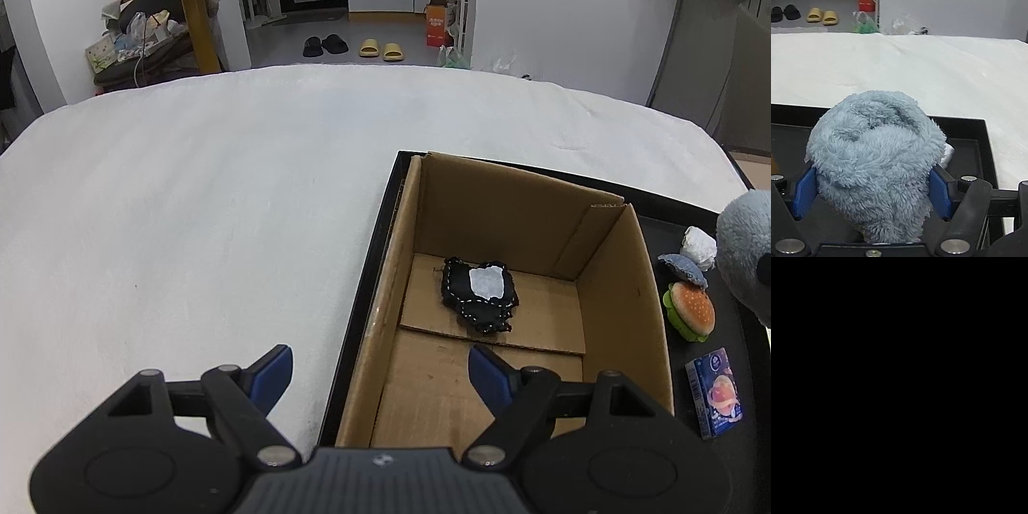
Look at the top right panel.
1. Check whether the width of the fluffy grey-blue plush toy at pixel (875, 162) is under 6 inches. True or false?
True.
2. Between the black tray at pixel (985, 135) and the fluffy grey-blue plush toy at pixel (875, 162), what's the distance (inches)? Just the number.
7.9
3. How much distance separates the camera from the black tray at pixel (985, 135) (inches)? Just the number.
11.1
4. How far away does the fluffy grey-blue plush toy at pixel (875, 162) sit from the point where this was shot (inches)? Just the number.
4.8
